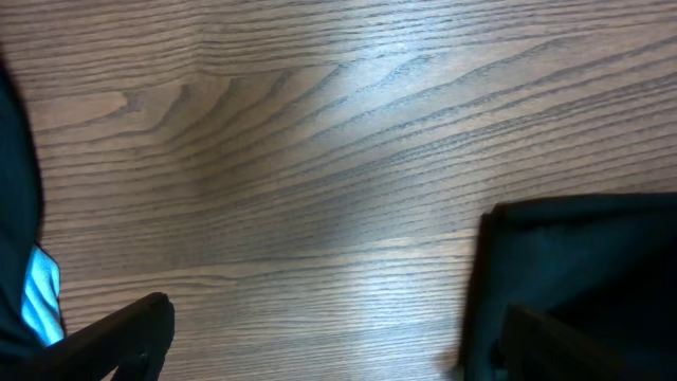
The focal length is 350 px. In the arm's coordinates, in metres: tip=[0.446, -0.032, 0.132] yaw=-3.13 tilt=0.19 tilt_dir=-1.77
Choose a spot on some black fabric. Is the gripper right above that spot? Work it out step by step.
Black fabric: pixel (577, 259)
Spot straight below the gripper: (329, 186)
Offset right in the image: about 0.175 m
Offset up in the image: about -0.051 m
Image right, in the arm's axes = (cos(yaw), sin(yaw)) = (cos(-3.13), sin(-3.13)) = (-1.000, -0.012)
Image up, in the arm's axes = (-sin(yaw), cos(yaw)) = (0.012, -1.000)
Move = offset right * image right + offset up * image up = 0.175 * (-1.000, -0.012) + (-0.051) * (0.012, -1.000) = (-0.176, 0.049) m
Target = tip + move = (0.446, -0.032) + (-0.176, 0.049) = (0.270, 0.017) m
Distance to move = sqrt((-0.176)^2 + 0.049^2) = 0.183 m
Lined up (within 0.02 m)? 0.183 >= 0.02, so no
